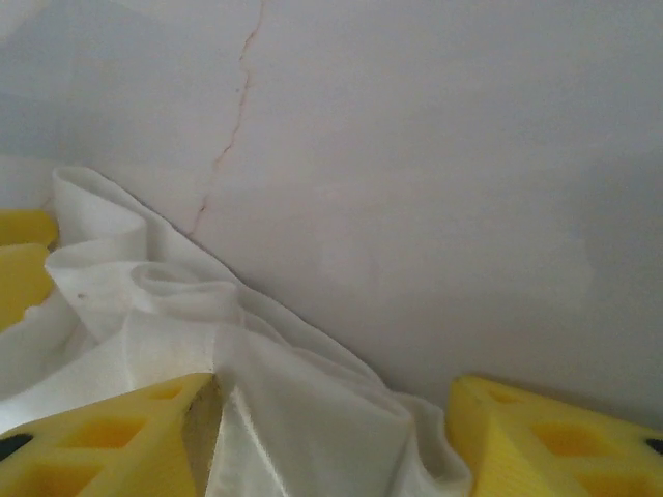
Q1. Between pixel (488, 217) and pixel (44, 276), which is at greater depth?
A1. Pixel (44, 276).

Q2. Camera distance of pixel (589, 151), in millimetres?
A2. 74 millimetres.

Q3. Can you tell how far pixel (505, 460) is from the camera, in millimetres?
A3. 67 millimetres.

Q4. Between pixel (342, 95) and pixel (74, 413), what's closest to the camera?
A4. Pixel (74, 413).

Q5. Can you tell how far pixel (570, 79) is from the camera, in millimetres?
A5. 75 millimetres.

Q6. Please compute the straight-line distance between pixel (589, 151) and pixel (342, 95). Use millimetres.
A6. 58 millimetres.

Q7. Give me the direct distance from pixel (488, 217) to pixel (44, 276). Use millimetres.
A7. 153 millimetres.

